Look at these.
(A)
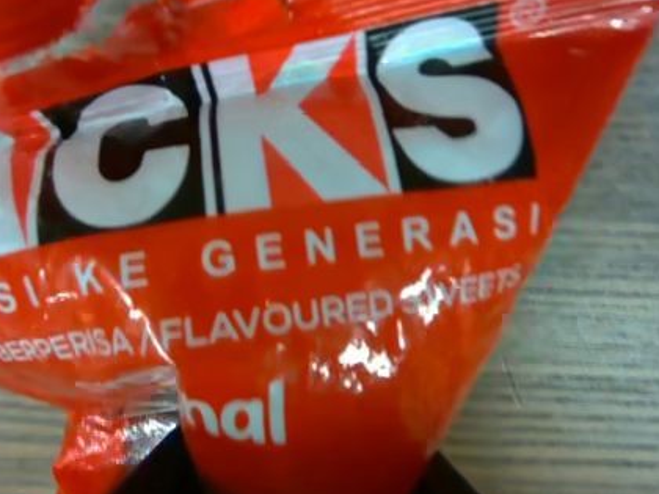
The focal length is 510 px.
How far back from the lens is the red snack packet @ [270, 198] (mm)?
67 millimeters.

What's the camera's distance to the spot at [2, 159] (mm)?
77 millimeters.

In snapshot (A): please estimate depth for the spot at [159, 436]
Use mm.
95 millimeters.

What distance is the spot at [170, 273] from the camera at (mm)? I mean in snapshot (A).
67 millimeters.

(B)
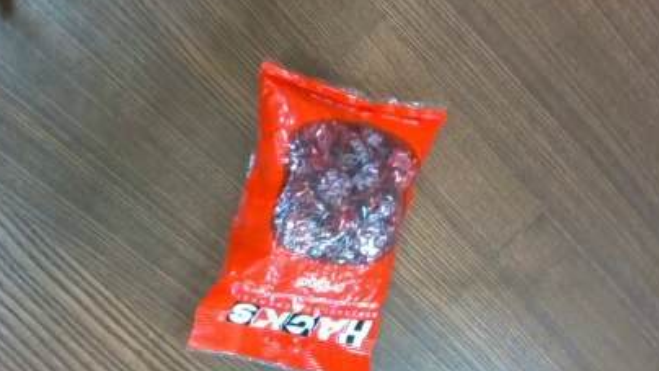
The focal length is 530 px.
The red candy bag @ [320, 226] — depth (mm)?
282 millimeters.

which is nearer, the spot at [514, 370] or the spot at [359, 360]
The spot at [359, 360].

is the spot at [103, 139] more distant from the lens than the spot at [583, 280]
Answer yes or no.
No.

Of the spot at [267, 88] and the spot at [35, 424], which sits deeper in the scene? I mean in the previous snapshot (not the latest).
The spot at [35, 424].

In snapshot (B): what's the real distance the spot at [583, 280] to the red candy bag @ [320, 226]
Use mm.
207 millimeters.

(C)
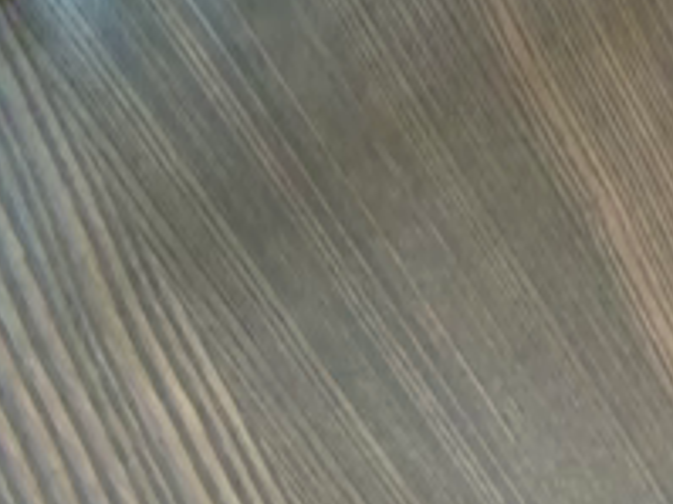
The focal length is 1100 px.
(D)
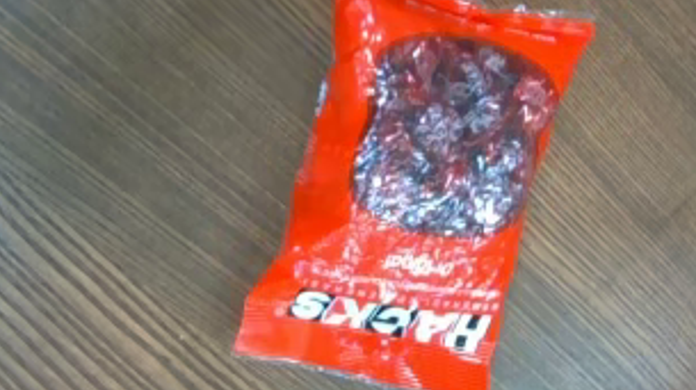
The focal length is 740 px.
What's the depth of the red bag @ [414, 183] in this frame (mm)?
281 millimeters.

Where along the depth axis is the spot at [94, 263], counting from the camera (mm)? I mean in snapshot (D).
299 millimeters.

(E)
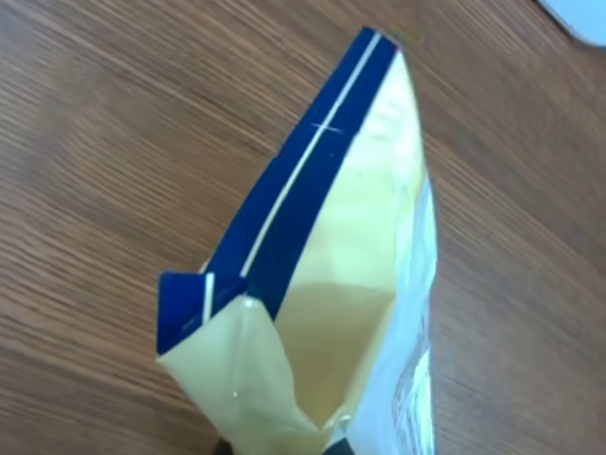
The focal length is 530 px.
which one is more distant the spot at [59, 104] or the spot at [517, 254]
The spot at [517, 254].

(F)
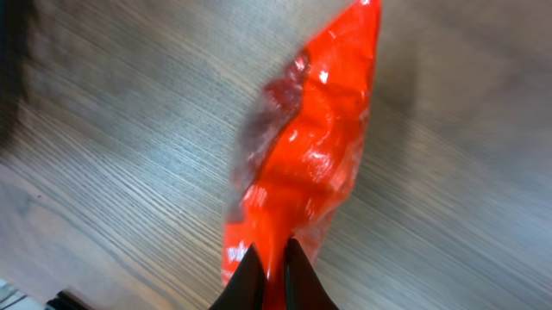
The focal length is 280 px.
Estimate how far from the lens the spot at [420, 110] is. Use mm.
174 millimeters.

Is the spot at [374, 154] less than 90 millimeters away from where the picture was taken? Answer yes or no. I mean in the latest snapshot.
No.

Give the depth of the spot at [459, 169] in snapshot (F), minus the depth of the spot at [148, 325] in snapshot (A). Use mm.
112 millimeters.

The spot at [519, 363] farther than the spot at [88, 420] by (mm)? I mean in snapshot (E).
86 millimeters.

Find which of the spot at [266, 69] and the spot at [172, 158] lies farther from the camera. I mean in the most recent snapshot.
The spot at [172, 158].

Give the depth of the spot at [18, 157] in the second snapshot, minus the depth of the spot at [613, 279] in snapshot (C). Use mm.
-85 millimeters.

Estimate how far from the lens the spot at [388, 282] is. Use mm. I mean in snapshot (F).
223 millimeters.

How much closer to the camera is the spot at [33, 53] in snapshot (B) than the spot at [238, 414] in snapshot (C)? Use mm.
64 millimeters.

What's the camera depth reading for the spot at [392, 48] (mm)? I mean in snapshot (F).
167 millimeters.

